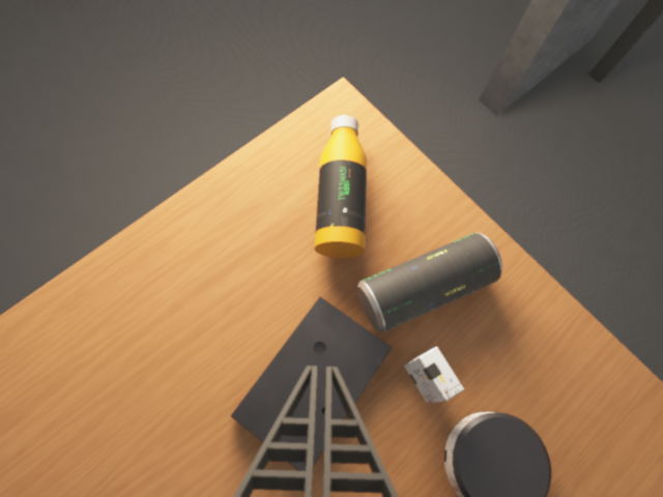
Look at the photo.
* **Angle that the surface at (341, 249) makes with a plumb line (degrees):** 0
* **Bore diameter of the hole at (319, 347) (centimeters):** 1.2
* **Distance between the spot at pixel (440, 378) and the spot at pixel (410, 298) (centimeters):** 7.5
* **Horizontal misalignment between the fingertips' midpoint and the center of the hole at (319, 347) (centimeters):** 4.6
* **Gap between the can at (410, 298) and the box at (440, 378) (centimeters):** 3.2
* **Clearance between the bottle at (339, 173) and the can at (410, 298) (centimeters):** 2.7
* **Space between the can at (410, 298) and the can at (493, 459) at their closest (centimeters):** 10.0
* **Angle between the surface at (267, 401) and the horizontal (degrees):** 0
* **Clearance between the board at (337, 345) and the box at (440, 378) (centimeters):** 2.0
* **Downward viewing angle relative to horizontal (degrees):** 70
